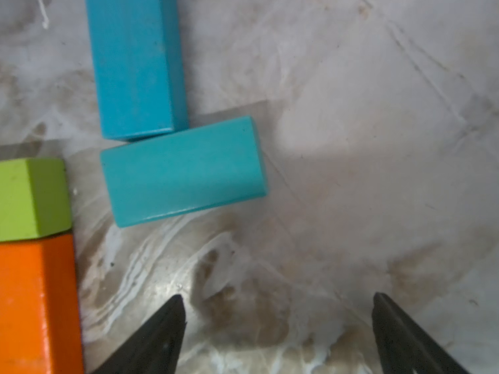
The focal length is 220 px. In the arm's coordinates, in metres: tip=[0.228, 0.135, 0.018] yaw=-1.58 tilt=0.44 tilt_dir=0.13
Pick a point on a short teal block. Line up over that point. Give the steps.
Short teal block: at (179, 171)
Spot straight below the gripper: (282, 299)
Offset right in the picture ≈ -0.038 m
Offset up in the picture ≈ 0.054 m
Picture right, in the arm's axes = (cos(yaw), sin(yaw)) = (cos(-1.58), sin(-1.58)) = (-0.009, -1.000)
Picture up, in the arm's axes = (-sin(yaw), cos(yaw)) = (1.000, -0.009)
Move = offset right × picture right + offset up × picture up = -0.038 × (-0.009, -1.000) + 0.054 × (1.000, -0.009) = (0.054, 0.038) m
Goal = tip + move = (0.228, 0.135) + (0.054, 0.038) = (0.282, 0.173) m
Distance to move = √(0.054² + 0.038²) = 0.066 m
Lined up before the move (within 0.02 m)? 0.066 ≥ 0.02, so no
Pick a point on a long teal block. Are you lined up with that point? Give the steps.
Long teal block: at (135, 56)
Spot straight below the gripper: (282, 299)
Offset right in the picture ≈ -0.054 m
Offset up in the picture ≈ 0.094 m
Picture right, in the arm's axes = (cos(yaw), sin(yaw)) = (cos(-1.58), sin(-1.58)) = (-0.009, -1.000)
Picture up, in the arm's axes = (-sin(yaw), cos(yaw)) = (1.000, -0.009)
Move = offset right × picture right + offset up × picture up = -0.054 × (-0.009, -1.000) + 0.094 × (1.000, -0.009) = (0.094, 0.053) m
Goal = tip + move = (0.228, 0.135) + (0.094, 0.053) = (0.322, 0.188) m
Distance to move = √(0.094² + 0.053²) = 0.108 m
Lined up (within 0.02 m)? 0.108 ≥ 0.02, so no
